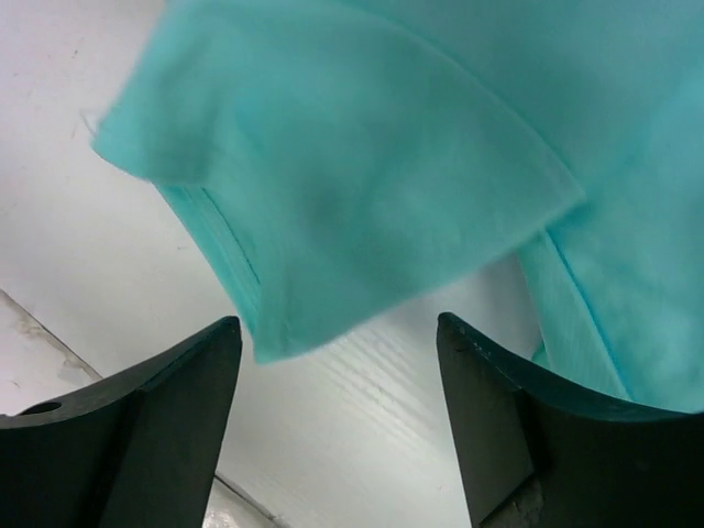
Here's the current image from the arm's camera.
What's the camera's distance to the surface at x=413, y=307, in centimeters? Approx. 20.8 cm.
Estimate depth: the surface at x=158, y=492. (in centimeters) Approx. 8.7 cm.
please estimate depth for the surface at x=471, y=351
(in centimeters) Approx. 10.5 cm.
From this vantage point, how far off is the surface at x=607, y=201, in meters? Approx. 0.136 m.
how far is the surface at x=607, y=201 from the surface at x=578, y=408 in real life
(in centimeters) Approx. 9.2 cm.
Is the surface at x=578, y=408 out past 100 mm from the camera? Nope.
